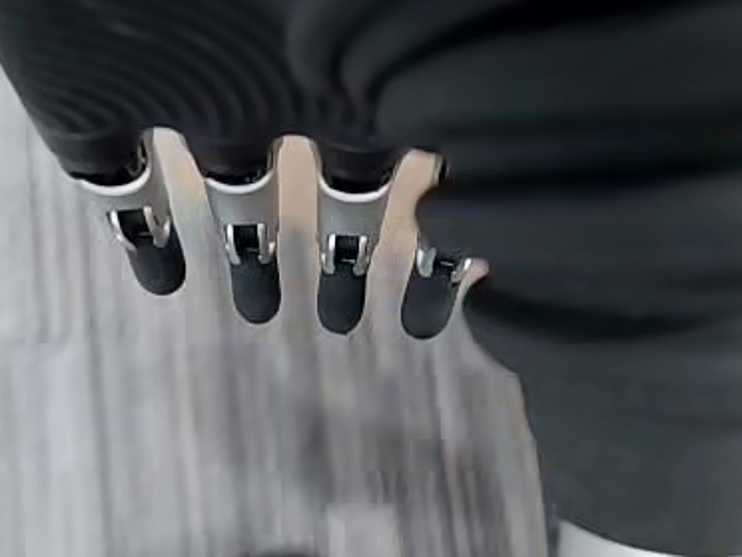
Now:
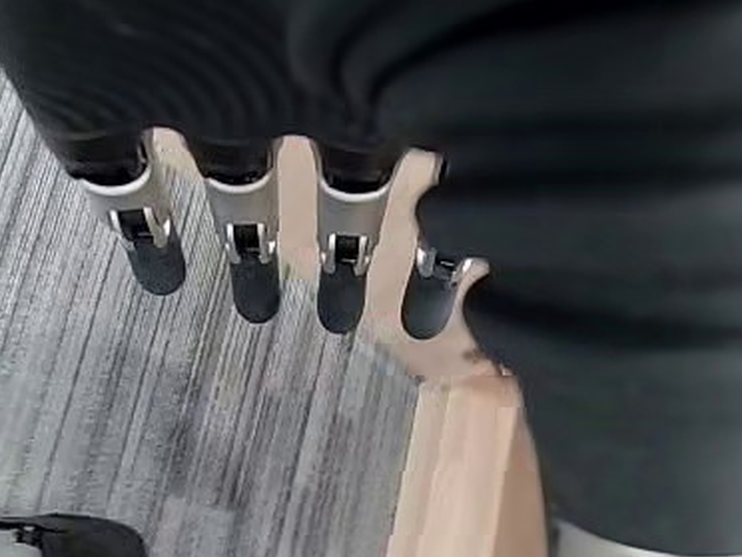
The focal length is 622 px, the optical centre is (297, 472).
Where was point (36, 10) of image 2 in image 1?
on the gripper
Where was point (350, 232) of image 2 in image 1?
on the gripper
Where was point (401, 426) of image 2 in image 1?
hidden
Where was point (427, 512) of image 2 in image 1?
hidden
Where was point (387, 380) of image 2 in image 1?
hidden
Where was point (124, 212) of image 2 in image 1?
on the gripper
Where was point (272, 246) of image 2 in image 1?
on the gripper
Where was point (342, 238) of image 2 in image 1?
on the gripper
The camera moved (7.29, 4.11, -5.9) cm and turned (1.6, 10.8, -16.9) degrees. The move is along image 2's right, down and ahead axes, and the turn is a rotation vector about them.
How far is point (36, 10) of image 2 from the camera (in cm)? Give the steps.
Same point in image 1: it moves with the camera, so can't triangulate
Depth by eye ~ 6.6 cm
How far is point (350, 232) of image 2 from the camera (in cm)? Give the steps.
Same point in image 1: it moves with the camera, so can't triangulate
Depth by eye ~ 15.1 cm
